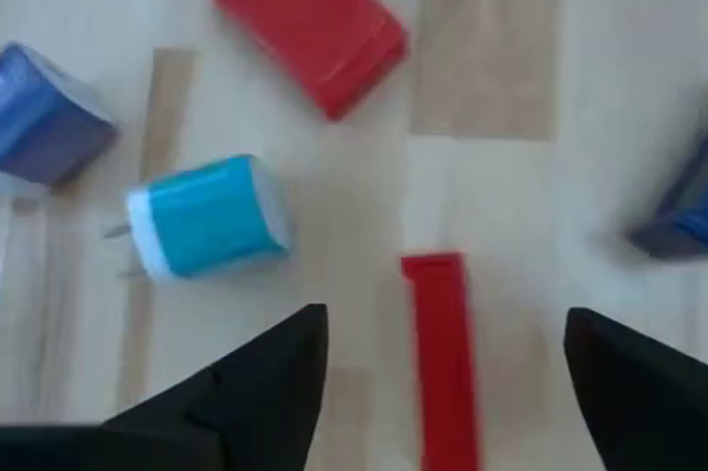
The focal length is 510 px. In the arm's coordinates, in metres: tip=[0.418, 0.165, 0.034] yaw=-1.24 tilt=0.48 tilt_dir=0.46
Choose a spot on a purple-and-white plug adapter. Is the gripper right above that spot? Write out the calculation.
Purple-and-white plug adapter: at (13, 115)
Going straight down, the gripper lands at: (449, 325)
Gap right in the image ≈ -0.119 m
Gap up in the image ≈ 0.057 m
Image right, in the arm's axes = (cos(yaw), sin(yaw)) = (cos(-1.24), sin(-1.24)) = (0.325, -0.946)
Image up, in the arm's axes = (-sin(yaw), cos(yaw)) = (0.946, 0.325)
Move = gap right × image right + gap up × image up = -0.119 × (0.325, -0.946) + 0.057 × (0.946, 0.325) = (0.015, 0.131) m
Target = tip + move = (0.418, 0.165) + (0.015, 0.131) = (0.433, 0.296) m
Length of the move = √(0.015² + 0.131²) = 0.132 m
Lined up (within 0.02 m)? 0.132 ≥ 0.02, so no
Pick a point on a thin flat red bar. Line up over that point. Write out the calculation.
Thin flat red bar: at (439, 371)
Going straight down, the gripper lands at: (449, 325)
Gap right in the image ≈ -0.003 m
Gap up in the image ≈ -0.011 m
Image right, in the arm's axes = (cos(yaw), sin(yaw)) = (cos(-1.24), sin(-1.24)) = (0.325, -0.946)
Image up, in the arm's axes = (-sin(yaw), cos(yaw)) = (0.946, 0.325)
Move = gap right × image right + gap up × image up = -0.003 × (0.325, -0.946) + (-0.011) × (0.946, 0.325) = (-0.011, -0.001) m
Target = tip + move = (0.418, 0.165) + (-0.011, -0.001) = (0.407, 0.164) m
Length of the move = √((-0.011)² + (-0.001)²) = 0.011 m
Already lined up (within 0.02 m)? 0.011 < 0.02, so yes
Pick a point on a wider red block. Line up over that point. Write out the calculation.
Wider red block: at (305, 30)
Going straight down, the gripper lands at: (449, 325)
Gap right in the image ≈ -0.040 m
Gap up in the image ≈ 0.084 m
Image right, in the arm's axes = (cos(yaw), sin(yaw)) = (cos(-1.24), sin(-1.24)) = (0.325, -0.946)
Image up, in the arm's axes = (-sin(yaw), cos(yaw)) = (0.946, 0.325)
Move = gap right × image right + gap up × image up = -0.040 × (0.325, -0.946) + 0.084 × (0.946, 0.325) = (0.066, 0.065) m
Target = tip + move = (0.418, 0.165) + (0.066, 0.065) = (0.484, 0.230) m
Length of the move = √(0.066² + 0.065²) = 0.093 m
Already lined up (within 0.02 m)? 0.093 ≥ 0.02, so no
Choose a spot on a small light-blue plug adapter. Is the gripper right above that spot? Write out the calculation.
Small light-blue plug adapter: at (200, 214)
Going straight down, the gripper lands at: (449, 325)
Gap right in the image ≈ -0.063 m
Gap up in the image ≈ 0.028 m
Image right, in the arm's axes = (cos(yaw), sin(yaw)) = (cos(-1.24), sin(-1.24)) = (0.325, -0.946)
Image up, in the arm's axes = (-sin(yaw), cos(yaw)) = (0.946, 0.325)
Move = gap right × image right + gap up × image up = -0.063 × (0.325, -0.946) + 0.028 × (0.946, 0.325) = (0.006, 0.069) m
Target = tip + move = (0.418, 0.165) + (0.006, 0.069) = (0.424, 0.234) m
Length of the move = √(0.006² + 0.069²) = 0.069 m
Lined up (within 0.02 m)? 0.069 ≥ 0.02, so no
